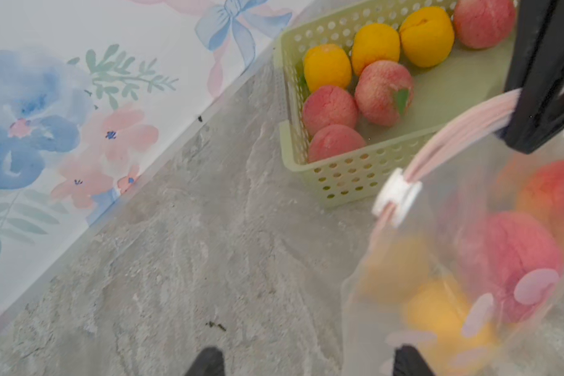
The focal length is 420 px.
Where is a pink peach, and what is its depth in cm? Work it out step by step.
Position in the image: (387, 83)
Opposite edges: (358, 82), (410, 102)
Size in pixels = sqrt((410 - 358)**2 + (102 - 82)**2) = 56 px
Actual size ~ 5.9 cm
Depth = focal length * actual size / size in pixels = 420 * 5.9 / 56 = 44.2 cm
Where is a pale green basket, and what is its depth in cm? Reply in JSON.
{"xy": [464, 80], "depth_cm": 48.1}
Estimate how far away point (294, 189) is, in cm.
46.4
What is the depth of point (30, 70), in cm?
45.0
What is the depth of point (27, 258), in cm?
50.3
